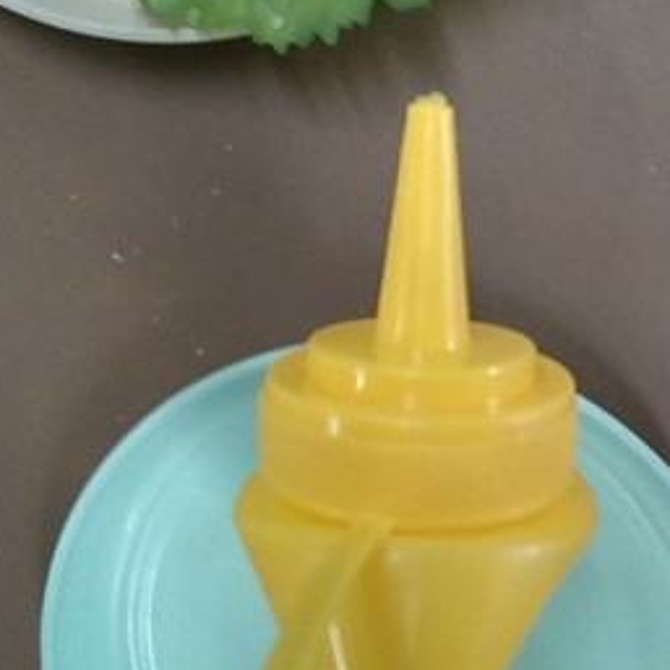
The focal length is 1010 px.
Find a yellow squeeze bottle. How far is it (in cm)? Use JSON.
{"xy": [421, 421], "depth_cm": 12.0}
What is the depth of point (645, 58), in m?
0.261
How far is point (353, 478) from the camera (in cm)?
11.9
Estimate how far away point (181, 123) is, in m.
0.275
